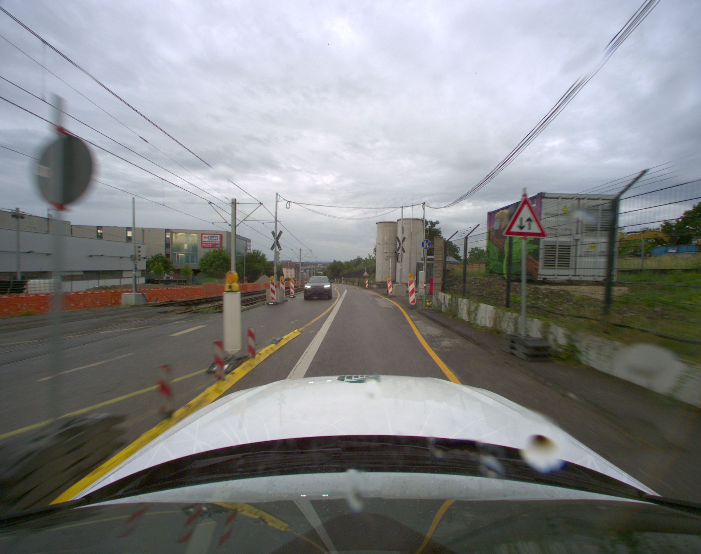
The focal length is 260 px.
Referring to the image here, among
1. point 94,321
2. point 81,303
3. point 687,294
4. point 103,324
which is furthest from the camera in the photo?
point 81,303

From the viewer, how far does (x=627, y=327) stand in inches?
147

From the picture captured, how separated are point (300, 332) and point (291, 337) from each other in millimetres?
657

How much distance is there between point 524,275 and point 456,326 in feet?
10.7

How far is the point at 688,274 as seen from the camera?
26.3ft

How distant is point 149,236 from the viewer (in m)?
75.8

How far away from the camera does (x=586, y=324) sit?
450cm

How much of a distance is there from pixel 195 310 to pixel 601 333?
14.3m

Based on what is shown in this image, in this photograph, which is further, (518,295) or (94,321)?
(94,321)

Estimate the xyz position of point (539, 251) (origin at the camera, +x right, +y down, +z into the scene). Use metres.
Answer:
(5.47, -0.69, 7.81)

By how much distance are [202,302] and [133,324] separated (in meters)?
9.14

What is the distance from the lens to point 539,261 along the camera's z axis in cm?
786

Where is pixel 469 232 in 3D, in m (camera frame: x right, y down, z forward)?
(3.90, -1.43, 8.96)

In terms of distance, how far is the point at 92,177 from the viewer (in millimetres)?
2183

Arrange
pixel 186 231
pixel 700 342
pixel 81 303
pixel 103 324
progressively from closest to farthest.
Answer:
pixel 700 342, pixel 103 324, pixel 81 303, pixel 186 231

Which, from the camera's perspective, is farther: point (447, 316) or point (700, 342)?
point (447, 316)

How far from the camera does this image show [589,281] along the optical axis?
9526 millimetres

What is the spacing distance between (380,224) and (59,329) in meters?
31.8

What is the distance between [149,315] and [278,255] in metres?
7.46

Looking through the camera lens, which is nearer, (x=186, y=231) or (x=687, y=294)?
(x=687, y=294)

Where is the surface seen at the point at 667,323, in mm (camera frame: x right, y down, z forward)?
(4634, 707, 3892)

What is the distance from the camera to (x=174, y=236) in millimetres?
76523

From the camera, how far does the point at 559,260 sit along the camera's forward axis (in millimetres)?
7917
